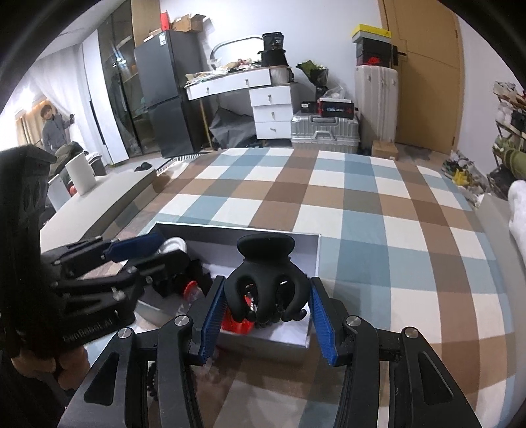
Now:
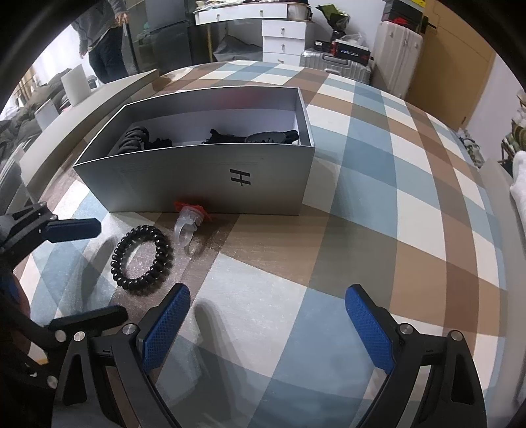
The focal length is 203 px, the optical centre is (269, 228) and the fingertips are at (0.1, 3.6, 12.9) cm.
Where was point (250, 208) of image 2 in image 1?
[255, 353]
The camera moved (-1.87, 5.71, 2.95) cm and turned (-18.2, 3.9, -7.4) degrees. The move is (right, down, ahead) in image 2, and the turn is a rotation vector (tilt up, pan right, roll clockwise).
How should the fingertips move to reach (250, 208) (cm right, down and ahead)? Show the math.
In image 1: (255, 353)
Lens distortion: too large to triangulate
Depth by eye ≈ 14.7 cm
Right of the camera = (x - centre x) · depth / focal length = (250 - 269) · 14.7 / 203 = -1.4 cm
Down from the camera = (y - centre y) · depth / focal length = (208 - 228) · 14.7 / 203 = -1.4 cm
From the fingertips = (right, down, depth) - fingertips = (-1.4, -1.4, 14.7) - (0.1, 3.6, 12.9) = (-1.5, -5.0, 1.8) cm
Between the fingers? no
